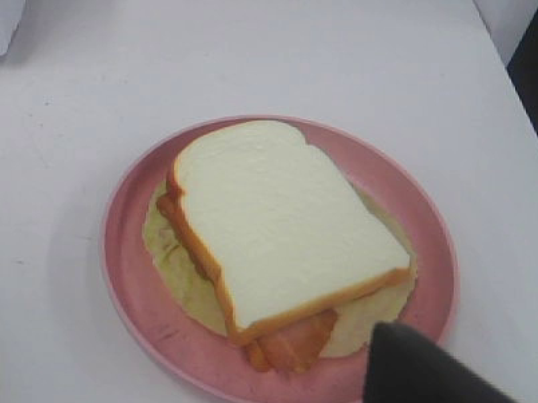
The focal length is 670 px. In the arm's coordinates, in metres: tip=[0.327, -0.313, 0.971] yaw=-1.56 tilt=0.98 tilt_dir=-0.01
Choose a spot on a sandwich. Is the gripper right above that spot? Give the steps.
Sandwich: pixel (277, 224)
Going straight down, the gripper lands: below the picture
Gap right in the picture ~ 0.064 m
Gap up in the picture ~ 0.160 m
Picture right, in the arm's axes = (cos(yaw), sin(yaw)) = (cos(-1.56), sin(-1.56)) = (0.011, -1.000)
Picture up, in the arm's axes = (-sin(yaw), cos(yaw)) = (1.000, 0.011)
Move = gap right * picture right + gap up * picture up = 0.064 * (0.011, -1.000) + 0.160 * (1.000, 0.011) = (0.161, -0.062) m
Target = tip + move = (0.327, -0.313) + (0.161, -0.062) = (0.488, -0.375) m
Length of the move = sqrt(0.161**2 + (-0.062)**2) = 0.173 m
Lined up (within 0.02 m)? 0.173 >= 0.02, so no
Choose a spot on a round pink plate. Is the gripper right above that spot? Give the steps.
Round pink plate: pixel (155, 312)
Going straight down, the gripper lands: below the picture
Gap right in the picture ~ -0.003 m
Gap up in the picture ~ 0.127 m
Picture right, in the arm's axes = (cos(yaw), sin(yaw)) = (cos(-1.56), sin(-1.56)) = (0.011, -1.000)
Picture up, in the arm's axes = (-sin(yaw), cos(yaw)) = (1.000, 0.011)
Move = gap right * picture right + gap up * picture up = -0.003 * (0.011, -1.000) + 0.127 * (1.000, 0.011) = (0.127, 0.004) m
Target = tip + move = (0.327, -0.313) + (0.127, 0.004) = (0.454, -0.309) m
Length of the move = sqrt(0.127**2 + 0.004**2) = 0.127 m
Lined up (within 0.02 m)? 0.127 >= 0.02, so no
